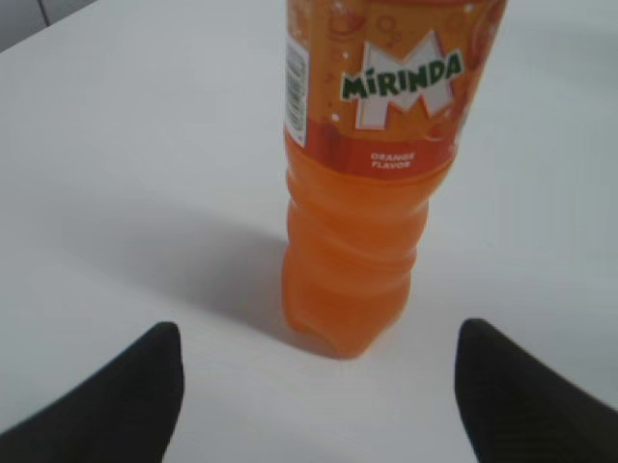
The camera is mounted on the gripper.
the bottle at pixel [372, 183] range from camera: 15.1 centimeters.
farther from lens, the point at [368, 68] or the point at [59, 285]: The point at [59, 285].
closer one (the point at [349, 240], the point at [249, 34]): The point at [349, 240].
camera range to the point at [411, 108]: 13.1 centimeters.
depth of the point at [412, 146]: 14.1 centimeters.
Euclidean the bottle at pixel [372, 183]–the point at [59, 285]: 18.1 centimeters.
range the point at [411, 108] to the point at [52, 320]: 19.8 centimeters.
